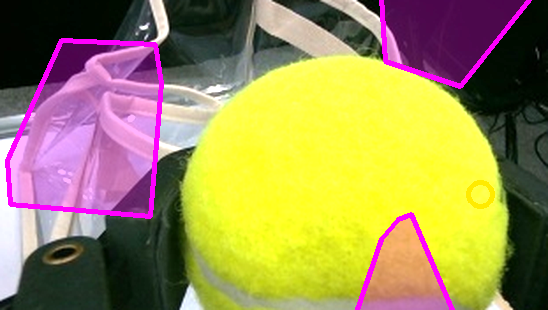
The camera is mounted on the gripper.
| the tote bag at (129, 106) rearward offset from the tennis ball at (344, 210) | 175 mm |
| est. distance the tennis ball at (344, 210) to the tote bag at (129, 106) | 203 mm |
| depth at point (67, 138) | 398 mm |
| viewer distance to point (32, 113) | 1256 mm |
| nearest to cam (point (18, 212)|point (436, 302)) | point (436, 302) |
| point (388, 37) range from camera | 253 mm |
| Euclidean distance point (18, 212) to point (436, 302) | 396 mm |
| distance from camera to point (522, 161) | 1365 mm |
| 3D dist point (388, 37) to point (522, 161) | 1403 mm |
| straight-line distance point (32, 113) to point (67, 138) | 1029 mm |
